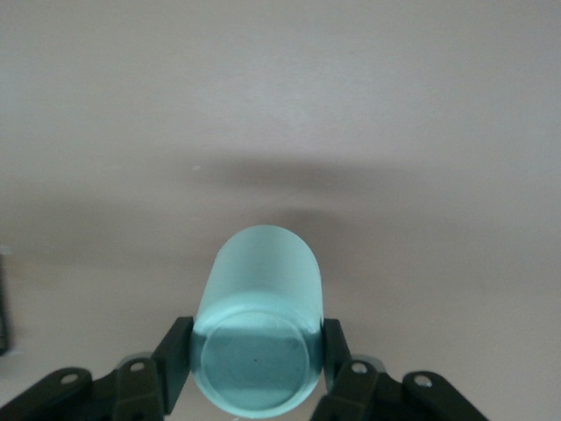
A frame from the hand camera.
Estimate the camera's range to point (131, 48). I need it in millimetres. Number only.
335
From where this photo was taken, how far away is point (53, 292)? I need it in millimetres. Number only.
399
Say the depth of point (512, 214). I need it in millimetres. Number only.
365
What's the length of the vector from point (512, 214) to point (469, 408)? I need it in millimetres. Number only.
339
How far back from the lens is point (67, 166)? I need it in millimetres. Number only.
364
Seen from the camera, which is farther off, point (476, 67) or point (458, 342)?
point (458, 342)
For this image, determine the depth of point (469, 408). I need it in millimetres. Number only.
94
